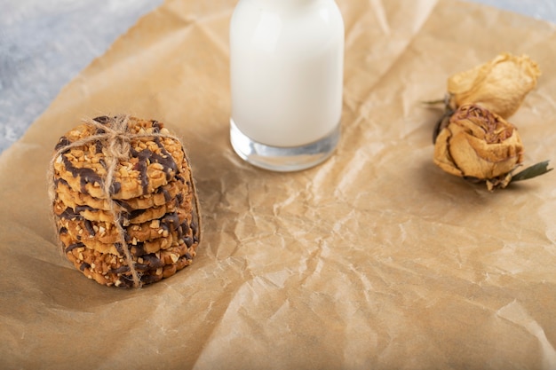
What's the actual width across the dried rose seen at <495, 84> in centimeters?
3.0
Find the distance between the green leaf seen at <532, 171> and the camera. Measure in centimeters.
60.0
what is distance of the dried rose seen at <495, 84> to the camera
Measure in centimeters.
63.7
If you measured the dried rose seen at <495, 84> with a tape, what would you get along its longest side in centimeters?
5.0
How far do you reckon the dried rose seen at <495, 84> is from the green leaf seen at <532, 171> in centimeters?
6.0
